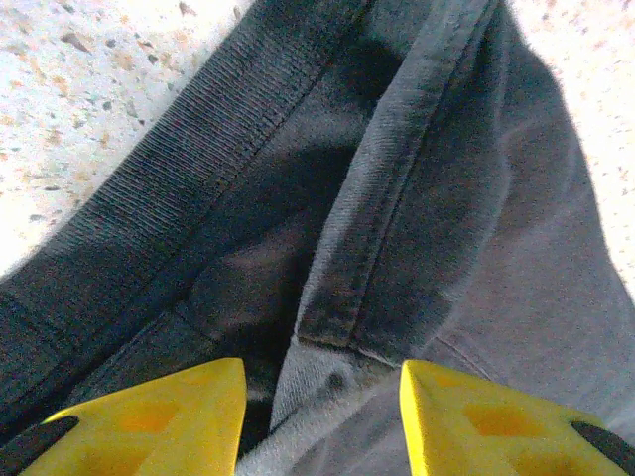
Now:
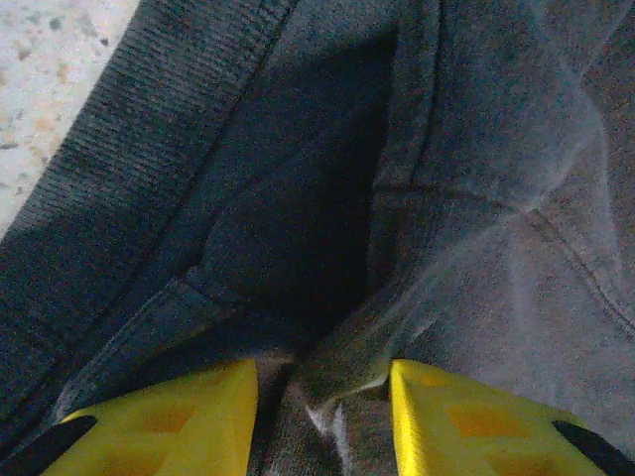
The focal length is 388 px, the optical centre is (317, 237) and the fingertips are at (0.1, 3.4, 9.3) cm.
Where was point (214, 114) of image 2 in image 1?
[215, 186]
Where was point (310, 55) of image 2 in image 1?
[293, 151]
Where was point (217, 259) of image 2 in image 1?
[200, 297]
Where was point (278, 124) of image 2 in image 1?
[267, 198]
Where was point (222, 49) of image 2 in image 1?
[229, 140]
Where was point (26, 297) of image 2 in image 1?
[44, 307]
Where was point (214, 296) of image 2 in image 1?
[200, 330]
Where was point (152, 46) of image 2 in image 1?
[177, 132]
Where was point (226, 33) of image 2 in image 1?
[234, 129]
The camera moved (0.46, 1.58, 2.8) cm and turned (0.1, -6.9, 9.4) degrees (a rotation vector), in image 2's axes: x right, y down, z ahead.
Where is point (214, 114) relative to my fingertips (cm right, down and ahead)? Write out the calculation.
Match in image 1: (215, 186)
Lens distortion: small
With the camera's turn undone = (215, 186) rotated by (-0.1, 6.9, -9.4) degrees = (257, 201)
Disparity in y = 201 − 114 = 87 px
Pixels from centre = 201 − 237 = -36 px
Depth = (focal length × move down − pixels from centre × move ahead) ÷ disparity = (388 × 1.58 − (-36) × 2.8) ÷ 87 = (613.04 − (-100.8)) ÷ 87 = 713.84 ÷ 87 = 8.2 cm
Right of the camera = (x − centre x) × depth ÷ focal length = (214 − 317) × 8.2 ÷ 388 = -2.2 cm
Down from the camera = (y − centre y) × depth ÷ focal length = (114 − 237) × 8.2 ÷ 388 = -2.6 cm
Offset = (right, down, depth) − fingertips = (-2.2, -2.6, 8.2) − (0.1, 3.4, 9.3) = (-2.3, -6.0, -1.1) cm
Between the fingers? no
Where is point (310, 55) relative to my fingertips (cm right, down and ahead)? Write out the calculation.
Match in image 1: (293, 151)
Lens distortion: small
With the camera's turn undone = (293, 151) rotated by (-0.1, 6.9, -9.4) degrees = (326, 153)
Disparity in y = 153 − 55 = 98 px
Pixels from centre = 153 − 237 = -84 px
Depth = (focal length × move down − pixels from centre × move ahead) ÷ disparity = (388 × 1.58 − (-84) × 2.8) ÷ 98 = (613.04 − (-235.2)) ÷ 98 = 848.24 ÷ 98 = 8.7 cm
Right of the camera = (x − centre x) × depth ÷ focal length = (310 − 317) × 8.7 ÷ 388 = -0.2 cm
Down from the camera = (y − centre y) × depth ÷ focal length = (55 − 237) × 8.7 ÷ 388 = -4.1 cm
Offset = (right, down, depth) − fingertips = (-0.2, -4.1, 8.7) − (0.1, 3.4, 9.3) = (-0.3, -7.5, -0.6) cm
Between the fingers? no
